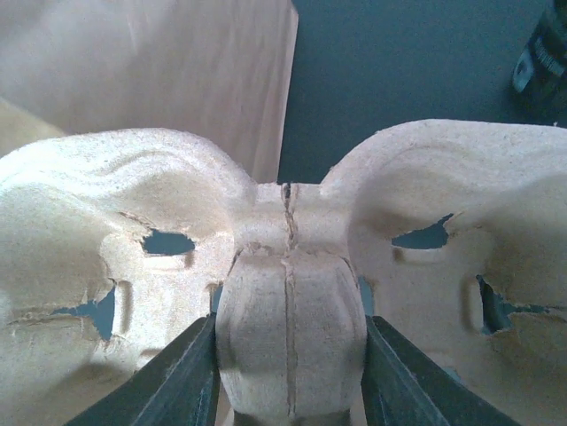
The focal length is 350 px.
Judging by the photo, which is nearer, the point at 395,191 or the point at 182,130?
the point at 395,191

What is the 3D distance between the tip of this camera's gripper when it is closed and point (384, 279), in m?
0.045

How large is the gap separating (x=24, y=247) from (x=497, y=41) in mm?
423

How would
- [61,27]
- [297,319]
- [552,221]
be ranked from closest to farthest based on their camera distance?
1. [297,319]
2. [552,221]
3. [61,27]

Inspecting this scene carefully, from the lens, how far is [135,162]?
87 millimetres

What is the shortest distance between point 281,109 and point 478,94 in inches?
7.63

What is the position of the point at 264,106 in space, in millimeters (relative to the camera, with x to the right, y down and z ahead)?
(-14, -95, 308)

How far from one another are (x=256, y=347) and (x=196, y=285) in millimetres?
52

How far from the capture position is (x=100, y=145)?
86 mm

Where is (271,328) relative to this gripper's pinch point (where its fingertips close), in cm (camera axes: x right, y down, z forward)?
(-0.5, -0.7, -1.6)

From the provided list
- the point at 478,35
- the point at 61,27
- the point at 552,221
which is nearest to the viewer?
the point at 552,221

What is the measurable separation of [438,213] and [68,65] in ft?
0.452

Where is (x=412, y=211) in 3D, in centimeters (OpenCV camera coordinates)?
(3.9, -0.1, 10.1)

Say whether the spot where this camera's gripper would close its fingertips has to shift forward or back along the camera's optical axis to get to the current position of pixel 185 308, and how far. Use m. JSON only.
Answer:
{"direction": "forward", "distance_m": 0.029}

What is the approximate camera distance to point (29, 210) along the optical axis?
0.102m

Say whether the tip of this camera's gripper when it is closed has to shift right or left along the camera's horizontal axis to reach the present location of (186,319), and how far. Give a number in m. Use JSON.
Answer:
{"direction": "left", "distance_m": 0.036}

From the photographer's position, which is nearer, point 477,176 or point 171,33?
point 477,176

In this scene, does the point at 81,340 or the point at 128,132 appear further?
the point at 81,340

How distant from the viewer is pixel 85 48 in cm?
13.2

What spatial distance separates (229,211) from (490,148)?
2.54 inches

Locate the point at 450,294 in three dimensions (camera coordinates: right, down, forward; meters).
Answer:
(0.062, 0.029, 0.125)

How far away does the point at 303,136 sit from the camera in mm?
358

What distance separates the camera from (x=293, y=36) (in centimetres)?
38.0

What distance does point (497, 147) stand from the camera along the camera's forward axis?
8.1cm

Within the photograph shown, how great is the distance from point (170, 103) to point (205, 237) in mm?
93

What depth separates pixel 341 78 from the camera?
0.366 meters

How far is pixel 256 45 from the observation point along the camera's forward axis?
11.14 inches
